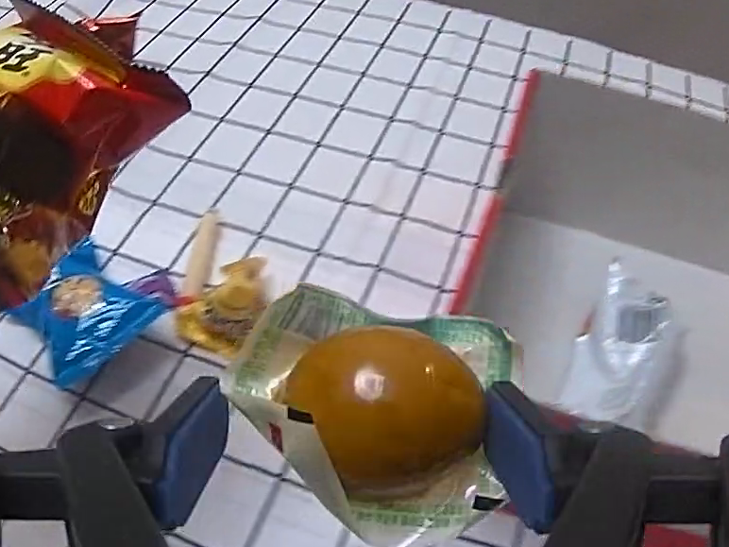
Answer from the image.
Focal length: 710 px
Q1. Moving the brown sweet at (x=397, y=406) toward the blue cookie packet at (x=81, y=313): is that a move to the left or to the right in this view?
a) left b) right
A1. a) left

Q2. Hey, quick question: would the brown sweet be too wide for the gripper if the fingers open to 80 millimetres?
a) No b) Yes
A2. a) No

Q3. camera-relative depth of the blue cookie packet versus the brown sweet: closer or farther?
a) farther b) closer
A3. a) farther

